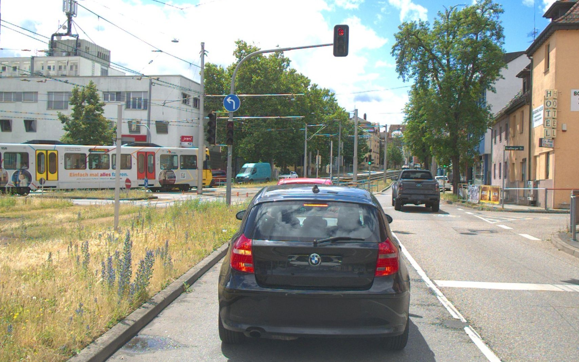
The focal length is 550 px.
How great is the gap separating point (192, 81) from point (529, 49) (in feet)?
160

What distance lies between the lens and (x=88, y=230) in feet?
44.5

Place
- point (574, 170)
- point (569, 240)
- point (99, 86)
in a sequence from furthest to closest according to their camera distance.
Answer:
point (99, 86) > point (574, 170) > point (569, 240)

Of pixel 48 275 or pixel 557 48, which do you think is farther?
pixel 557 48

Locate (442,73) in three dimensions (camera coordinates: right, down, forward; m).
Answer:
(11.07, -7.43, 39.62)

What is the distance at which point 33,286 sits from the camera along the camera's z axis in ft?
21.4

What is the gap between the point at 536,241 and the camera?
1355 centimetres

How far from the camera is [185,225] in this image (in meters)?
12.4

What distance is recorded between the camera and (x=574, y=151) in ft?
86.6

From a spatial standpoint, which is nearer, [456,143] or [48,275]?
[48,275]

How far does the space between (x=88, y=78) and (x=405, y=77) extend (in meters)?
47.6

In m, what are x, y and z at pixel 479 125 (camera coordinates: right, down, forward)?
(12.46, -3.45, 35.89)

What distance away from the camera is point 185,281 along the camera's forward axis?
7.29 metres

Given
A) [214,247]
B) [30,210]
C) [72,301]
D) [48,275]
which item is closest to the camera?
[72,301]

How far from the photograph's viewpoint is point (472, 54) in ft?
116

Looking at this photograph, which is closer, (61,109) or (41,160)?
(41,160)

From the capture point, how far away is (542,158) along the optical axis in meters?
29.0

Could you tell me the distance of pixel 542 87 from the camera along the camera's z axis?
1142 inches

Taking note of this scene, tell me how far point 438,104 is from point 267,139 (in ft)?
120

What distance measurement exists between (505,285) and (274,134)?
63038mm

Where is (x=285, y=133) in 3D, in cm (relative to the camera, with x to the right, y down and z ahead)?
(-50, -617, 7470)

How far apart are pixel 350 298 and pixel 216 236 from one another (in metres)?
7.74

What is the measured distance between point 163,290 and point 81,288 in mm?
938
